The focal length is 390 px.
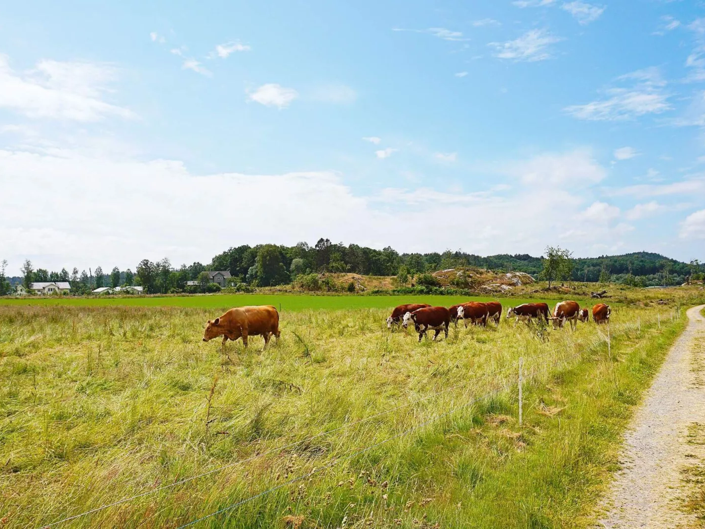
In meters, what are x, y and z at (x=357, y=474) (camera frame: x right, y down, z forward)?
(0.07, 2.63, 4.88)

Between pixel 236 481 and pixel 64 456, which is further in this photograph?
pixel 64 456

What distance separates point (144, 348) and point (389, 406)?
35.7 ft

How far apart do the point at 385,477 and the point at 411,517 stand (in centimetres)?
99

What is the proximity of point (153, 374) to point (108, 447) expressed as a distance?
3999mm

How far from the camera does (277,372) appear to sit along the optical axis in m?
10.2

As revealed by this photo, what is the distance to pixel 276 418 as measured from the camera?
646cm

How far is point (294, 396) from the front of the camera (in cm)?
793

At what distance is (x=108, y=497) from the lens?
3739 mm

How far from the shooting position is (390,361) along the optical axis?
1285 cm

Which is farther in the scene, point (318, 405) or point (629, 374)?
point (629, 374)

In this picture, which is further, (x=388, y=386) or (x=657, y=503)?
(x=388, y=386)

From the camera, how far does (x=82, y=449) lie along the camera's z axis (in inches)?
218

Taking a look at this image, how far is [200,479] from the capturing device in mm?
4313

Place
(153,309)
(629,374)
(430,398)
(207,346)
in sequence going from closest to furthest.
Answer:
(430,398)
(629,374)
(207,346)
(153,309)

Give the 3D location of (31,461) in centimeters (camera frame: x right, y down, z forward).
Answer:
(-428, 263, 515)

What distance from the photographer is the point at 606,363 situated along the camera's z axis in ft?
41.7

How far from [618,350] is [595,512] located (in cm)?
1384

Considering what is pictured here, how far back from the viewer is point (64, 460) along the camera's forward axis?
532 cm

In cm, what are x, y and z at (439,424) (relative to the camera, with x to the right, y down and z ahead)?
(146, 270, 657)

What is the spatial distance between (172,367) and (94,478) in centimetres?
689

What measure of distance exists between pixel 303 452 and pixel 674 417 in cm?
806

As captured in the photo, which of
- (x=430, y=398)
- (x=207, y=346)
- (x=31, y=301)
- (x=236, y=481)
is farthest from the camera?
(x=31, y=301)
